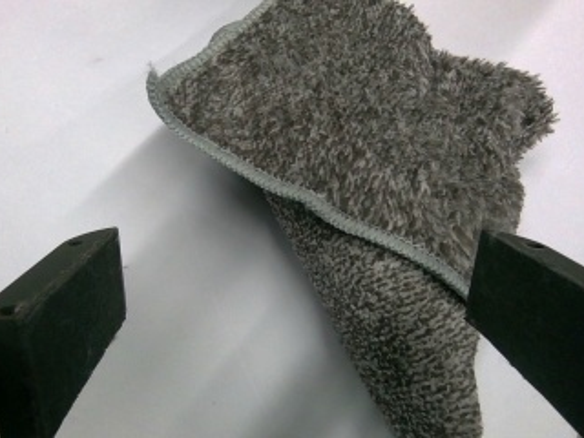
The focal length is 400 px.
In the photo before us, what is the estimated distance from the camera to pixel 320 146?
0.442ft

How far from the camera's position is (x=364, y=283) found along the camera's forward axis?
12.3 centimetres

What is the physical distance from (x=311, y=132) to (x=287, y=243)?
0.047 m

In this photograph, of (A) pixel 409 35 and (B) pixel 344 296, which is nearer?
(B) pixel 344 296

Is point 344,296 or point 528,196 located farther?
point 528,196

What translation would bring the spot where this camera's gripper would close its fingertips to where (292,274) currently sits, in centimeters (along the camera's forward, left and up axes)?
(4.1, 0.1, -1.4)

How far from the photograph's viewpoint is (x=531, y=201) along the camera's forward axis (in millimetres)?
190

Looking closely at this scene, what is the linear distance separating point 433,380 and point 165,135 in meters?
0.143

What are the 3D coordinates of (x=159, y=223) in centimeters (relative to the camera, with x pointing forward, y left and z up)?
(15.8, 5.4, -0.2)

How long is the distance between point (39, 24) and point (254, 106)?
146mm

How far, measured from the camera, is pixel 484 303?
9.2 centimetres

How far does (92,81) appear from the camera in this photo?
0.187 meters

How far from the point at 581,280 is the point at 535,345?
0.053ft

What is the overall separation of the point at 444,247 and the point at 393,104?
2.32 inches

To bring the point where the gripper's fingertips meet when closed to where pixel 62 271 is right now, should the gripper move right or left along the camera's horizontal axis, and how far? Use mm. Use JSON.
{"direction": "left", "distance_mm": 43}

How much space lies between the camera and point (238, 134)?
139 mm

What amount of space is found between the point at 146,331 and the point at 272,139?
0.082 m

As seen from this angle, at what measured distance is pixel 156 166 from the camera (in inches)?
6.67

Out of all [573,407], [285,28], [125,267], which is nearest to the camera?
[573,407]

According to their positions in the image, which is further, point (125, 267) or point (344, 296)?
point (125, 267)

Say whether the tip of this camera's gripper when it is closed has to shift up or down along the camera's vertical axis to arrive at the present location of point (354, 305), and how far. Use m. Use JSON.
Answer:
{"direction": "down", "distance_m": 0.019}

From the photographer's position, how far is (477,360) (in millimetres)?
152

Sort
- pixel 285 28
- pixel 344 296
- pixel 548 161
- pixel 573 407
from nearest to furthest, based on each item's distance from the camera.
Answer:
1. pixel 573 407
2. pixel 344 296
3. pixel 285 28
4. pixel 548 161

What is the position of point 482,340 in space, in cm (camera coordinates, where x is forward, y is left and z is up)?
(15.5, -7.2, -4.6)

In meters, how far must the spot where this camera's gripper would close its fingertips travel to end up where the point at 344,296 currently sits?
0.026

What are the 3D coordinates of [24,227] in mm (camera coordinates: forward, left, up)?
(150, 107, -3)

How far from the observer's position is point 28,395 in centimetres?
5.9
